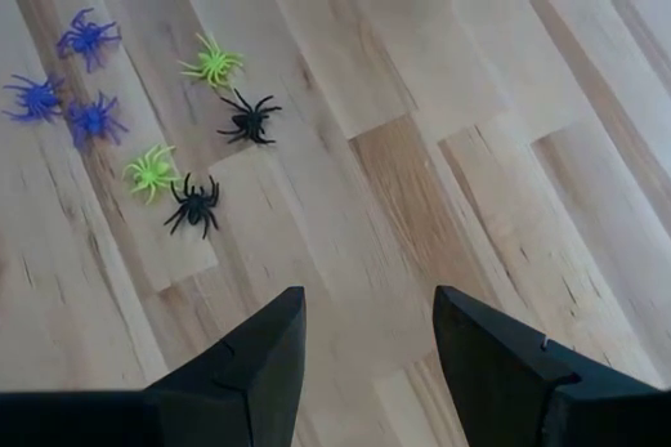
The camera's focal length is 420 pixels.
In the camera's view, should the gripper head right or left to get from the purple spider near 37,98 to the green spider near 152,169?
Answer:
right
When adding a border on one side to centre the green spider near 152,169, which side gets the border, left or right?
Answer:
left
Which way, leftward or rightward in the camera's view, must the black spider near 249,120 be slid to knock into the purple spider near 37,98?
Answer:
leftward
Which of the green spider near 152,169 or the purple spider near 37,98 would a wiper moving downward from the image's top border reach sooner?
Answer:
the purple spider
